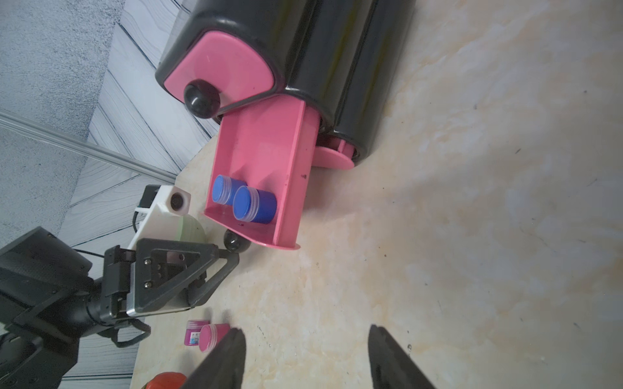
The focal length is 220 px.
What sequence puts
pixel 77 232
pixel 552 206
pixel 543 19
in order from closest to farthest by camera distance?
1. pixel 552 206
2. pixel 543 19
3. pixel 77 232

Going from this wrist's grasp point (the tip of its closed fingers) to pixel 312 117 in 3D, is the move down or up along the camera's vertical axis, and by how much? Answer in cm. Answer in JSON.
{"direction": "up", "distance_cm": 11.9}

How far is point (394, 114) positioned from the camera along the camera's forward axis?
232mm

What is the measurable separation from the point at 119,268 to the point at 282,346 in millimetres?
182

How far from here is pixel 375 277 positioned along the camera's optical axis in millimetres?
200

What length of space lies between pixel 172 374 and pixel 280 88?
428 mm

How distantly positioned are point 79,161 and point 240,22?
2.647 feet

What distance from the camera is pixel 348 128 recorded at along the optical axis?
0.203 metres

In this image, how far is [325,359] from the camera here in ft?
0.691

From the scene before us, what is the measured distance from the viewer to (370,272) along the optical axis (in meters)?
0.203

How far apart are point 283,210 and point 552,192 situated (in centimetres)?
17.9

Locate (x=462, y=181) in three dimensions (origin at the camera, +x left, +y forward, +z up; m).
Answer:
(-0.124, 0.174, 0.018)

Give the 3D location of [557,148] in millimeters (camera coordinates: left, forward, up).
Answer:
(-163, 142, 35)

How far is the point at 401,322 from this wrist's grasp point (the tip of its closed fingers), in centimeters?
11.6

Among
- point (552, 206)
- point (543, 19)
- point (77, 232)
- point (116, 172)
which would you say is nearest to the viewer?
point (552, 206)

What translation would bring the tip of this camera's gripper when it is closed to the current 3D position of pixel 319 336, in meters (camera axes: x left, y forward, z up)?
(-0.011, 0.127, -0.073)

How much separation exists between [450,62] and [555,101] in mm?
90

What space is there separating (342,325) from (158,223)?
0.732ft

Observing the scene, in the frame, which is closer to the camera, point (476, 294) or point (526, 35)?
point (476, 294)

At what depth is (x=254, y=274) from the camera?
320 millimetres

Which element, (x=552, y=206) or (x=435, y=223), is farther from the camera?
(x=435, y=223)

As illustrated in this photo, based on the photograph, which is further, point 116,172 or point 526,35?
point 116,172

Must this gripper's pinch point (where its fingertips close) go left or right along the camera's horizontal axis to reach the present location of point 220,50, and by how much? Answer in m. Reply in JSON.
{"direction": "left", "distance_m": 0.060}

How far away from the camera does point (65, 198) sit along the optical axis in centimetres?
60.4

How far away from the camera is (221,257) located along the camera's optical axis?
0.798ft

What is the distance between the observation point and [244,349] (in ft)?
0.308

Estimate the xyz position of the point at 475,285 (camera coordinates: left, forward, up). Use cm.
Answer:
(-11.6, 15.1, -5.2)
